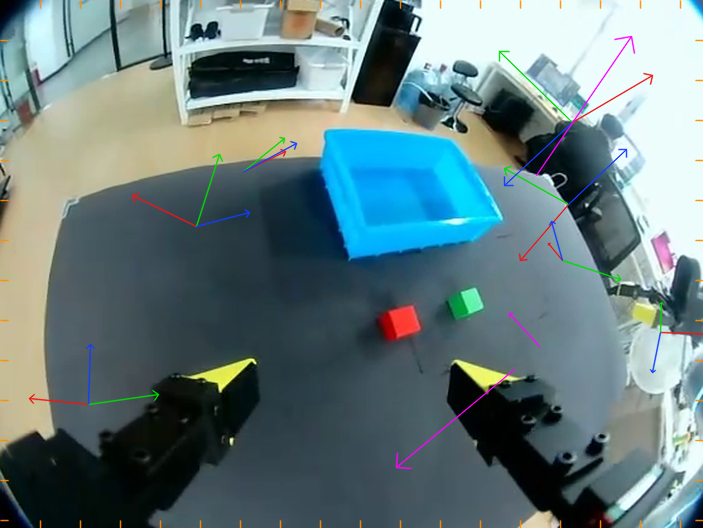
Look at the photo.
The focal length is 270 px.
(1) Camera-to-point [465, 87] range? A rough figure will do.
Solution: 6ft
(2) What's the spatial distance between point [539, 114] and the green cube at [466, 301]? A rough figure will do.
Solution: 10ft
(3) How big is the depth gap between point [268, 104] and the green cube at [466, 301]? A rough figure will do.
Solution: 4ft
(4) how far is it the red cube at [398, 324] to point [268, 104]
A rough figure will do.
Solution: 6ft
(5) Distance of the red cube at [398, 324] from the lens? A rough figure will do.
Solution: 1ft
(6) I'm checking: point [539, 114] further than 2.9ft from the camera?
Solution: yes
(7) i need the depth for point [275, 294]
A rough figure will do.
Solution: 1ft
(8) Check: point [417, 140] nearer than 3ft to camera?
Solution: yes
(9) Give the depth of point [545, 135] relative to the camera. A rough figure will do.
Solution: 4ft
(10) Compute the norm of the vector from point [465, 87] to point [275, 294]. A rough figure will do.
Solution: 8ft
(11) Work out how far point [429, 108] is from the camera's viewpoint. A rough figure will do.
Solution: 6ft
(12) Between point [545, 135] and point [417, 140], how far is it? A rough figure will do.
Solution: 6ft
